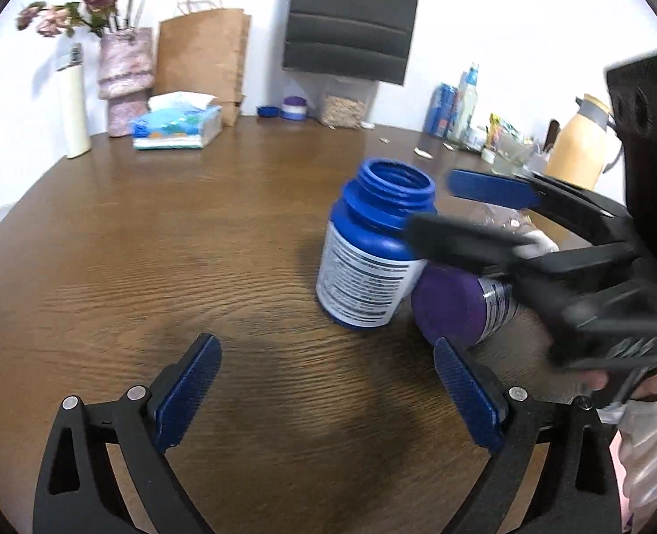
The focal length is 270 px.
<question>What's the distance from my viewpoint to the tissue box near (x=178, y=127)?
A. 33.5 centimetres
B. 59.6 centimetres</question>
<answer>A</answer>
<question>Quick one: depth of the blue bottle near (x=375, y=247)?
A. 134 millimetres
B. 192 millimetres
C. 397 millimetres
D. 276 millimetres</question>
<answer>A</answer>
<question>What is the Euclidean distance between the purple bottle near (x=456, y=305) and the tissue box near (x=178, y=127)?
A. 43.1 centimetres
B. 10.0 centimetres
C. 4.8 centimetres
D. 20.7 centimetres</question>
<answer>A</answer>
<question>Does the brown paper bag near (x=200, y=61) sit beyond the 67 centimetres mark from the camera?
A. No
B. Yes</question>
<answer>A</answer>
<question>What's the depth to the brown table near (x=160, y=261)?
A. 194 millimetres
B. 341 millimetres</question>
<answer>A</answer>
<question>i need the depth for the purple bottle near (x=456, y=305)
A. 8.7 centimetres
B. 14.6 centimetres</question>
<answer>B</answer>
